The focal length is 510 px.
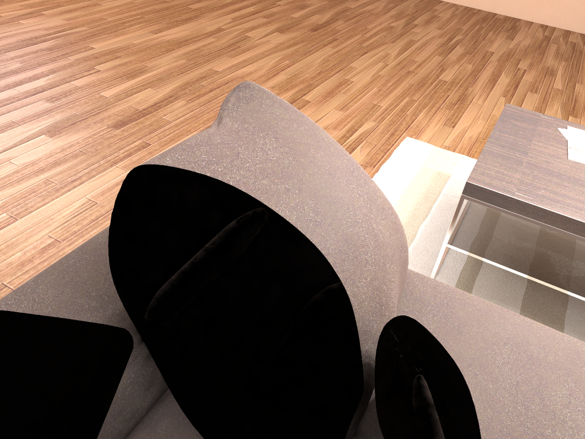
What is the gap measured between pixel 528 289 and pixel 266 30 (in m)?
3.47

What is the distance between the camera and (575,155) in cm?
202

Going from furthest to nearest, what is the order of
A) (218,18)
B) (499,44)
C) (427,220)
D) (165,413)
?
(499,44) → (218,18) → (427,220) → (165,413)

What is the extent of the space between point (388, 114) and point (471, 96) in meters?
0.88

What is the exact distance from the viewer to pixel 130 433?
0.95 meters

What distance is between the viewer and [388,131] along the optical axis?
10.8ft

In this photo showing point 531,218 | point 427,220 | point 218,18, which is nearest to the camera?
point 531,218

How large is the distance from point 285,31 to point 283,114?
3862 mm

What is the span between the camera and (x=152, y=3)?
16.3 ft

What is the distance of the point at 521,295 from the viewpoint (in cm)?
216

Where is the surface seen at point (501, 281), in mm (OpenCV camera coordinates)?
(917, 272, 2225)

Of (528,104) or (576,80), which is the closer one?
(528,104)

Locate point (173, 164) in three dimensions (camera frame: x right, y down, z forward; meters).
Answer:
(-0.21, -0.09, 0.87)

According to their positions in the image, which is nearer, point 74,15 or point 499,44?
point 74,15

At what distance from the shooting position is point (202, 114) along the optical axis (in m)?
3.19

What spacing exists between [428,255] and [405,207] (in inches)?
14.3

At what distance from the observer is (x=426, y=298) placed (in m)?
1.29

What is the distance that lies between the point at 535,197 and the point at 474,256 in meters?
0.32

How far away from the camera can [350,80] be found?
3.93 meters

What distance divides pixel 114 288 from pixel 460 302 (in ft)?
2.77

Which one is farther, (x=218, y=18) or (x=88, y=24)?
(x=218, y=18)

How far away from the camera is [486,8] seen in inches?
246

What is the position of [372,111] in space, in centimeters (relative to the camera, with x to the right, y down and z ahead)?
(56, -75, 352)
